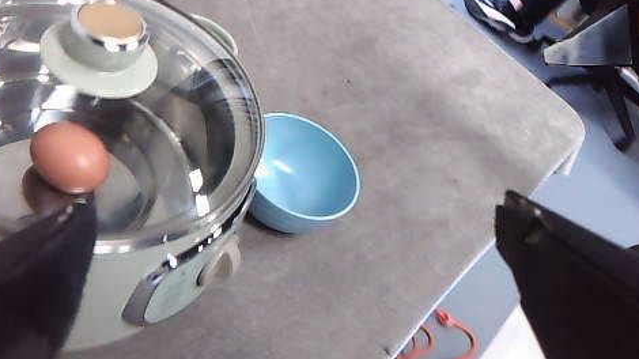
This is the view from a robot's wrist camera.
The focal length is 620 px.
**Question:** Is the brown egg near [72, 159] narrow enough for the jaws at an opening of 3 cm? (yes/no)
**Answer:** no

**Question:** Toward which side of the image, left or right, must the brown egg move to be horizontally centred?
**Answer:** right

